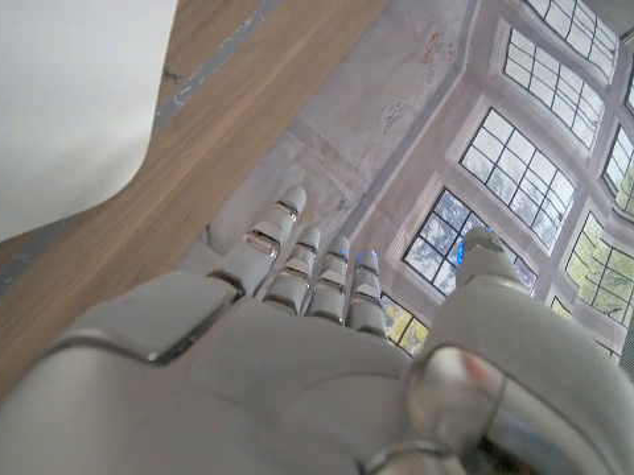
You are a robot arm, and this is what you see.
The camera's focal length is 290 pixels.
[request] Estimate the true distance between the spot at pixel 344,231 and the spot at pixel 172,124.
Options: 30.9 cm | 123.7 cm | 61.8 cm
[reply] 30.9 cm
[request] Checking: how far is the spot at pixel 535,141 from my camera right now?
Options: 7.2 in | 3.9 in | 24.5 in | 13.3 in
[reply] 24.5 in
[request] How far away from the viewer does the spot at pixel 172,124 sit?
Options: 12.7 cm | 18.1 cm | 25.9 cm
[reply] 25.9 cm
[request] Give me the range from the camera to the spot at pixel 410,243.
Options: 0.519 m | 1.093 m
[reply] 0.519 m
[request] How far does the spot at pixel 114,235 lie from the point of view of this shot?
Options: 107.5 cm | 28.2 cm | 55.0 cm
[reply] 28.2 cm
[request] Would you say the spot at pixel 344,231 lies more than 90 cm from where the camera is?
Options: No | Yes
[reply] No
